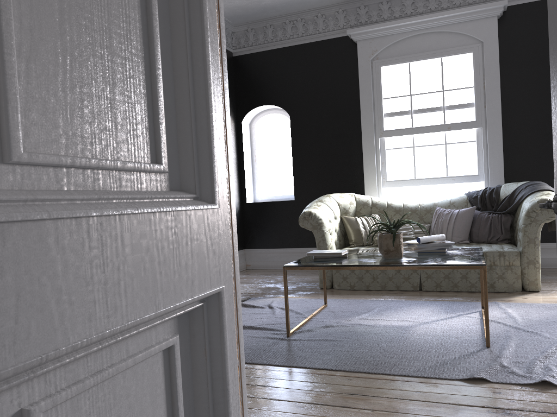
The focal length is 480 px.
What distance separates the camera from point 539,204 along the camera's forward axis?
165 cm

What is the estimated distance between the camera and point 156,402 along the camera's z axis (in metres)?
0.81

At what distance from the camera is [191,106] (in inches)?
35.8

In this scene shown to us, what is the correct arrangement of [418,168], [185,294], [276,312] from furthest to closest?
[418,168], [276,312], [185,294]

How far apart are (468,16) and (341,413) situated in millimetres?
5788

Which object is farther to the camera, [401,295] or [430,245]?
[401,295]

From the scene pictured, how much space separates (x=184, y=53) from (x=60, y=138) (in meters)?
0.35

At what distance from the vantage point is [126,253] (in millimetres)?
694

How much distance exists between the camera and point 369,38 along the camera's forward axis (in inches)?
270

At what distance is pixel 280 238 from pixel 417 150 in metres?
2.46

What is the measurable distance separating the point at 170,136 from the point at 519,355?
9.56 ft

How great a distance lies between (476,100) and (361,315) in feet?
12.4

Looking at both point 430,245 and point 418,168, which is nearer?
point 430,245

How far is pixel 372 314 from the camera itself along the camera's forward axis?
14.2 ft

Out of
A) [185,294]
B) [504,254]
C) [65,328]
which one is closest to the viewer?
[65,328]

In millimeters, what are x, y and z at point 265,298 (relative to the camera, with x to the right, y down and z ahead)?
(-141, 887, 5323)

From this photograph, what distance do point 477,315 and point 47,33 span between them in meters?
4.11

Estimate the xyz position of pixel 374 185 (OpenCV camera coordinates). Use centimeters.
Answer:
(138, -46, 694)

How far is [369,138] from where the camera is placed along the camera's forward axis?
693 centimetres

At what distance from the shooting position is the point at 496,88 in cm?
630

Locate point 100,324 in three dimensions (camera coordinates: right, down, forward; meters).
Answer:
(-0.24, 0.14, 0.64)

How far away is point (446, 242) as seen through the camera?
157 inches

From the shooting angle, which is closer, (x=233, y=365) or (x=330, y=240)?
(x=233, y=365)
